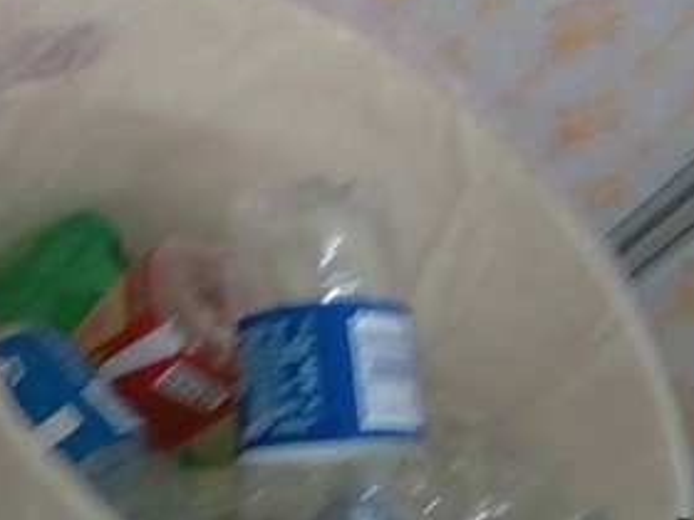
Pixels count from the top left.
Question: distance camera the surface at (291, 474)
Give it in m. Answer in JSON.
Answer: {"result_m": 0.284}

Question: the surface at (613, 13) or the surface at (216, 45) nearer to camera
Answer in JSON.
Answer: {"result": "surface at (216, 45)"}

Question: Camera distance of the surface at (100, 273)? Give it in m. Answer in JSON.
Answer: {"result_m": 0.401}

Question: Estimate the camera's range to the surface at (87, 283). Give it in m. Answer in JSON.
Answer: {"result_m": 0.396}

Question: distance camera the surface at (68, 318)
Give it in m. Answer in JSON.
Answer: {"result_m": 0.388}

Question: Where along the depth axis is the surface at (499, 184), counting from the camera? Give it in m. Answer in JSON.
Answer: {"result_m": 0.402}

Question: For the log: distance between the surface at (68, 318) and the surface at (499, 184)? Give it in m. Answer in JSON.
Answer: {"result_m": 0.181}

